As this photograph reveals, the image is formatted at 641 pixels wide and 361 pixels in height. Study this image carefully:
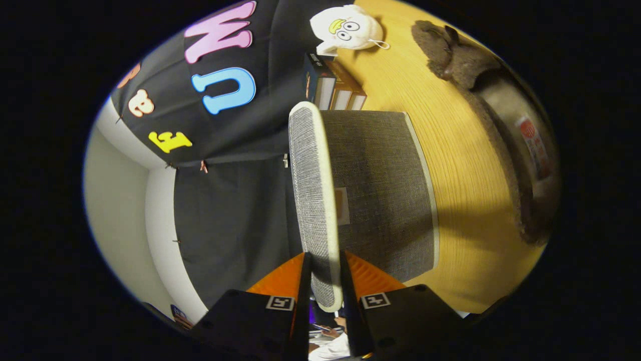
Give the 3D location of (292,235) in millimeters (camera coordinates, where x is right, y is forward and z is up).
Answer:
(-209, 1005, -363)

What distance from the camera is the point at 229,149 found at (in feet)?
3.452

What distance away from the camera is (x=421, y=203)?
0.186m

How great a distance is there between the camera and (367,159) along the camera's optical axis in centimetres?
17.6

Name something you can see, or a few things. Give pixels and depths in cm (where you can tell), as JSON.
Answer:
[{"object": "white plush toy", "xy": [348, 27]}, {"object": "light wooden tabletop", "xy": [465, 180], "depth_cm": 14.8}, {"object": "brown fuzzy shoe", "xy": [516, 145]}]

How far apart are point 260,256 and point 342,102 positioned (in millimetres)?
1059

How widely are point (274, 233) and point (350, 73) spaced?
40.98 inches

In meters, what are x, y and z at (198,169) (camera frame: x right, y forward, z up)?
(-1.068, 1.082, 0.166)

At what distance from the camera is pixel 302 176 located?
0.140 metres

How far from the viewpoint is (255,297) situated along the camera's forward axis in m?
0.061

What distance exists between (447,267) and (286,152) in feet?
3.992

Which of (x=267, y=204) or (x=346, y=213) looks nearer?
(x=346, y=213)

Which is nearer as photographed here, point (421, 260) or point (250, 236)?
point (421, 260)

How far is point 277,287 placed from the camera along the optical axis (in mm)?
79

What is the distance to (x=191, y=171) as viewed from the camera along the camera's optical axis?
3.500ft

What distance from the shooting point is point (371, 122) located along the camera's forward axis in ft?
0.623

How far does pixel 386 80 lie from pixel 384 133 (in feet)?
0.579

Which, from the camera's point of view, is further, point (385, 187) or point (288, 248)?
point (288, 248)
